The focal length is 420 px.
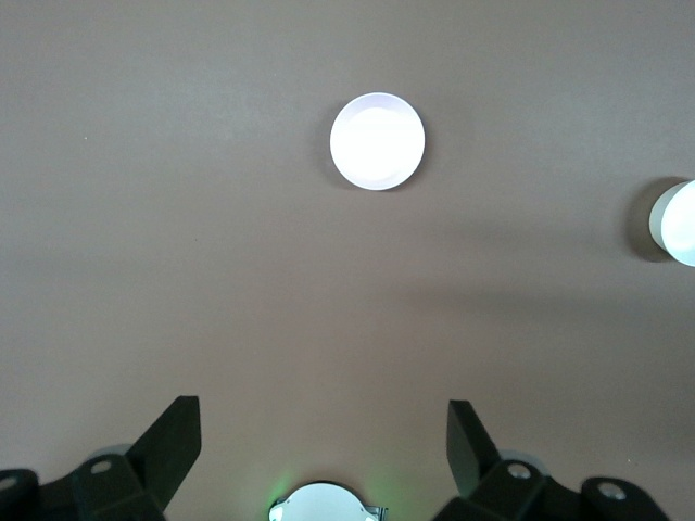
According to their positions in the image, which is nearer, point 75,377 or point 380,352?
point 380,352

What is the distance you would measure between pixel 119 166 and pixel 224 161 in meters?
0.155

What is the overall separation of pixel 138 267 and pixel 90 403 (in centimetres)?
26.3

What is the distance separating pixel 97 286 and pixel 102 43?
1.141 feet

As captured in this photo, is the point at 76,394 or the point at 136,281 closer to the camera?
the point at 136,281

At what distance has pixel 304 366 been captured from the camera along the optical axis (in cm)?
66.1

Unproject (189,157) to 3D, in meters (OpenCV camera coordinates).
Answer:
(-0.229, -0.152, 0.595)

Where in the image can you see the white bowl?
(678, 223)

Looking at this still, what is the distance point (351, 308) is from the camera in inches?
24.96

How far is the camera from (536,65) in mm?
541

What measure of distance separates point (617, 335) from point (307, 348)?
1.517 ft

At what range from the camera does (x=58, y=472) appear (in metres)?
0.740

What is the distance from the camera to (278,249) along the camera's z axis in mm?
619

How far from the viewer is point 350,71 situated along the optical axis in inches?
21.91

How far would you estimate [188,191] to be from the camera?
1.990ft

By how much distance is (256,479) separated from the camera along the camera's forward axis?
719 mm

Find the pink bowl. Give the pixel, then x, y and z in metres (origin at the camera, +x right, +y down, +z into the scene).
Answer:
[376,140], at (0.035, -0.170, 0.573)

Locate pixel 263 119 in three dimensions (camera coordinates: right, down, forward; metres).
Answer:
(-0.120, -0.200, 0.577)

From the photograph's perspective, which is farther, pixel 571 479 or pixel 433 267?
pixel 571 479
